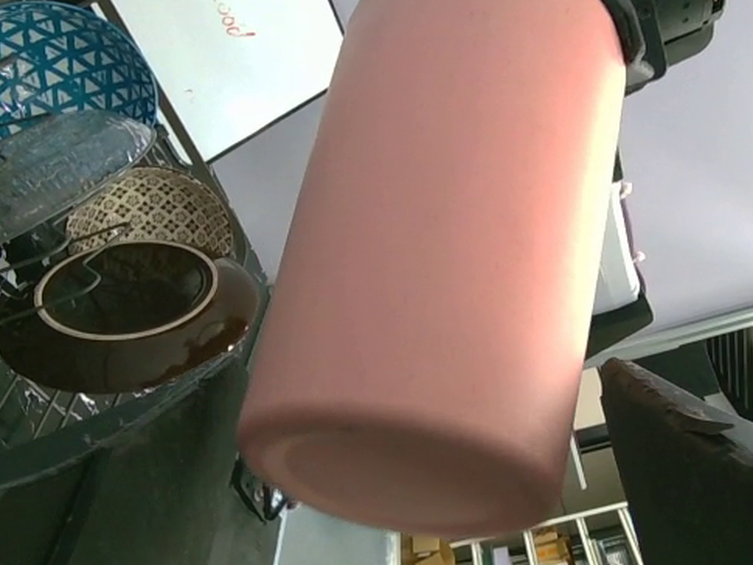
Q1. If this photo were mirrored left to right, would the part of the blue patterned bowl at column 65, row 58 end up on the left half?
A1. no

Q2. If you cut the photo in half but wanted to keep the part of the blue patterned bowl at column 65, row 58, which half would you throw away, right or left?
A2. right

